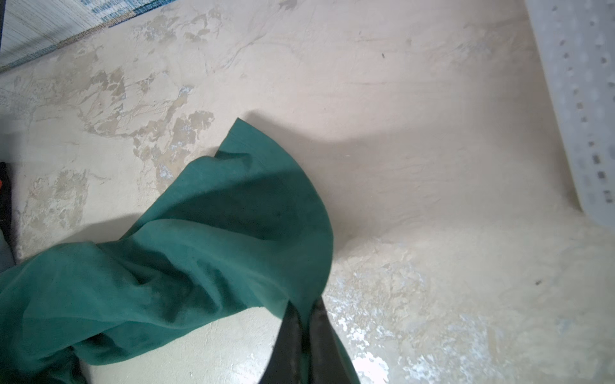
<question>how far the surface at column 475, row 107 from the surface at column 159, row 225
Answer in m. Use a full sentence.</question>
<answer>The 3D distance between the surface at column 475, row 107 and the surface at column 159, row 225 comes to 0.315 m.</answer>
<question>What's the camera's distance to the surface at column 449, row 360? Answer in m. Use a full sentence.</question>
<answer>From the lens, the surface at column 449, row 360 is about 0.159 m away.</answer>
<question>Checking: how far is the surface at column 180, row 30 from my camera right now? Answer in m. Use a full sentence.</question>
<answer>The distance from the camera to the surface at column 180, row 30 is 0.300 m.</answer>
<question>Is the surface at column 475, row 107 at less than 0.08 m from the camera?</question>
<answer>No.</answer>
